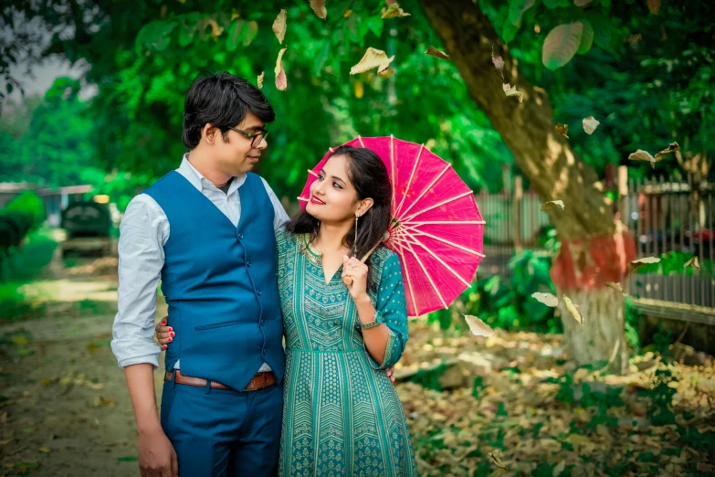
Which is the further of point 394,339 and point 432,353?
point 432,353

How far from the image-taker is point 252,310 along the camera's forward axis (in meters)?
2.33

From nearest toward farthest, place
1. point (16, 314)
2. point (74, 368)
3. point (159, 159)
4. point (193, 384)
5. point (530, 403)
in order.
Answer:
point (193, 384), point (530, 403), point (74, 368), point (16, 314), point (159, 159)

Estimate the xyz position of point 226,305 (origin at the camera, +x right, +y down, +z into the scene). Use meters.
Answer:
(-0.45, 0.23, 2.29)

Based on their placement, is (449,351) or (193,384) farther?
(449,351)

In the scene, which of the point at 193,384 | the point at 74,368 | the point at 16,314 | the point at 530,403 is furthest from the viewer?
the point at 16,314

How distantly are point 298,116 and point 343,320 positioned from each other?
7.24m

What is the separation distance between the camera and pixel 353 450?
2.41 meters

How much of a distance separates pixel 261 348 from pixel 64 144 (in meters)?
43.6

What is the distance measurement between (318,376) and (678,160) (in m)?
10.2

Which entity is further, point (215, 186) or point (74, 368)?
point (74, 368)

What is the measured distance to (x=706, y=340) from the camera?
6965mm

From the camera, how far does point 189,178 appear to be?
7.82ft

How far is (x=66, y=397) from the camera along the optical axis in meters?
6.40

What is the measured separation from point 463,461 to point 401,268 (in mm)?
2474

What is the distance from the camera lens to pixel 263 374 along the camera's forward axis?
2.40 metres

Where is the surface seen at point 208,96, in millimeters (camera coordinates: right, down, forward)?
(-531, -506, 2367)

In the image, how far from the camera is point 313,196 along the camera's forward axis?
2.46 meters

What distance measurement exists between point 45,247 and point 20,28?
2317 centimetres

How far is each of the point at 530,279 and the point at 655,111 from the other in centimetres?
275

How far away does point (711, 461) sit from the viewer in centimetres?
420

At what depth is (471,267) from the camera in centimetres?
256

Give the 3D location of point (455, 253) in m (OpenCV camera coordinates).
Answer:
(0.38, 0.06, 2.58)
